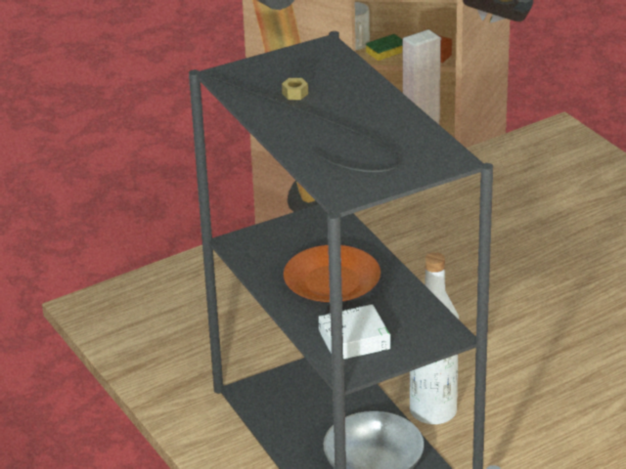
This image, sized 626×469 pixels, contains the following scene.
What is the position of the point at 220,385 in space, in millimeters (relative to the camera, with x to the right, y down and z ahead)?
(-152, 249, 2951)

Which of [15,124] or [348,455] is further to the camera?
[15,124]

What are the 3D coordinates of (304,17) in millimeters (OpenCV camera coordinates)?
(-20, -517, 4263)

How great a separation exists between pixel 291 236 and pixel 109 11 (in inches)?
131.23

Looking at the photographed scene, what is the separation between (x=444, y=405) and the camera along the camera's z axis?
286.3cm

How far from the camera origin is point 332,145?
244.6cm

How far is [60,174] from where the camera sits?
5.153m

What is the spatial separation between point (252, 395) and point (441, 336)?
48.0 cm

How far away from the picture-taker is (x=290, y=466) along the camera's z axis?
9.182 feet

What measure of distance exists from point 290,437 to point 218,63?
294.9cm

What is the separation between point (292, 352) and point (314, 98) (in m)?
0.632

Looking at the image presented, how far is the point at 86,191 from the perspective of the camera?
16.657ft

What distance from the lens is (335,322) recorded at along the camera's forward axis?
7.859ft

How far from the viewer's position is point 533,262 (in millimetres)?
3238

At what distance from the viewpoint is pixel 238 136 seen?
208.51 inches

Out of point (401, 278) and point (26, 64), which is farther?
point (26, 64)

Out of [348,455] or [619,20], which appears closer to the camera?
[348,455]
